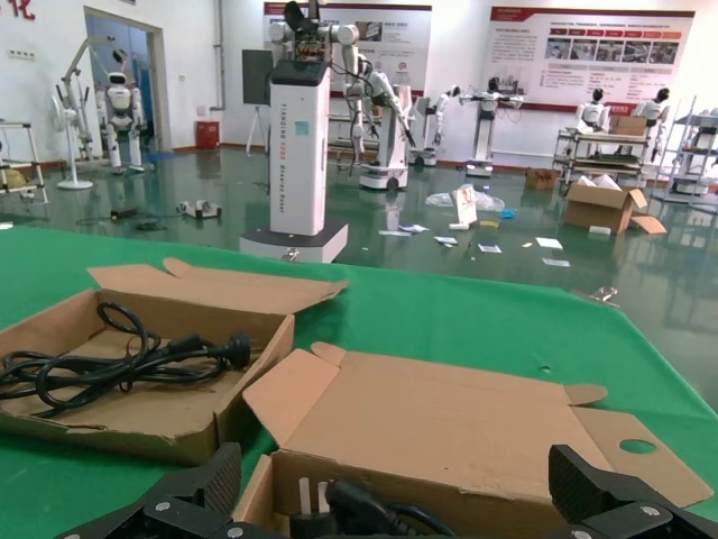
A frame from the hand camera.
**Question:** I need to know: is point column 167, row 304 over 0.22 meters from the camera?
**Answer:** yep

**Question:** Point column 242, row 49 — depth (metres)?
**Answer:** 6.97 meters

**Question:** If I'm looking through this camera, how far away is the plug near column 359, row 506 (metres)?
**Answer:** 0.26 meters

